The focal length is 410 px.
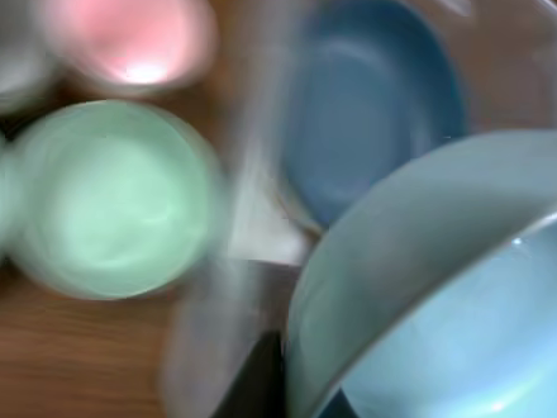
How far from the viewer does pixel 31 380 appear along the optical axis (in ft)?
0.86

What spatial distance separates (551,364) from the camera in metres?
0.12

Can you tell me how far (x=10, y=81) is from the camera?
270mm

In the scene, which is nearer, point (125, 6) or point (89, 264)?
point (125, 6)

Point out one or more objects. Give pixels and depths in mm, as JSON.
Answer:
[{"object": "pale green cup", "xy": [112, 196], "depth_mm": 290}]

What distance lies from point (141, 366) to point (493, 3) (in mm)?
400

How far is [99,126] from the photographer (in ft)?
0.92

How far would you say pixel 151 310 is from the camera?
0.30m

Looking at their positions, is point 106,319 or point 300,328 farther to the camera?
point 106,319

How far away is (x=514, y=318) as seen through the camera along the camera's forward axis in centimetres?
11.7

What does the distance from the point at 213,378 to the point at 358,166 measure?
21.6cm

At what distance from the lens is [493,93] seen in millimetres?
399

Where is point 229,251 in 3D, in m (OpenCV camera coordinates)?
(-0.038, 0.033, 0.326)

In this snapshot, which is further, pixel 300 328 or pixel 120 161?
pixel 120 161

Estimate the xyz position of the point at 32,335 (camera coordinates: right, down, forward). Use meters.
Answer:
(-0.156, 0.080, 0.265)

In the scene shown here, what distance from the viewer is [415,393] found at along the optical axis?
0.403ft

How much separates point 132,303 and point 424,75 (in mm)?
310

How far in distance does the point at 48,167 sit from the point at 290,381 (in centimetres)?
25.9
